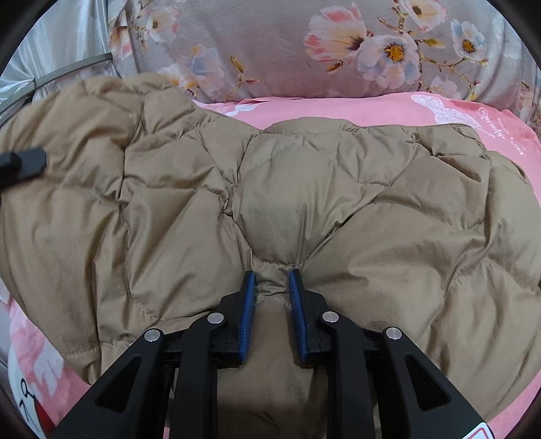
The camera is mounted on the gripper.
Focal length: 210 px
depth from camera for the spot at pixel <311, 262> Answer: 121 mm
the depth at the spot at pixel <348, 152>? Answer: 155 mm
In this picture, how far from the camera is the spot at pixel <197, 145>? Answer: 168 mm
